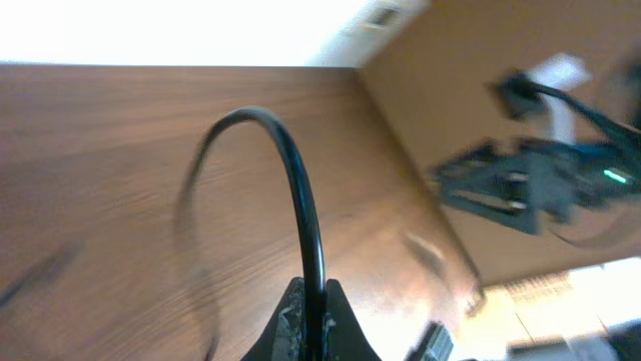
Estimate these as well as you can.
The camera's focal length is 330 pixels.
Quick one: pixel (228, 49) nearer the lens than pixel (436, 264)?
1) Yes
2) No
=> 1)
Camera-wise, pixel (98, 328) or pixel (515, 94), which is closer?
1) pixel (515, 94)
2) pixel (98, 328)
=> 1)
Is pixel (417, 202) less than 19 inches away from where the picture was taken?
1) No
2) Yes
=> 1)
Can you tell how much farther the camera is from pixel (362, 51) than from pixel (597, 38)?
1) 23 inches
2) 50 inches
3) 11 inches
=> 3)
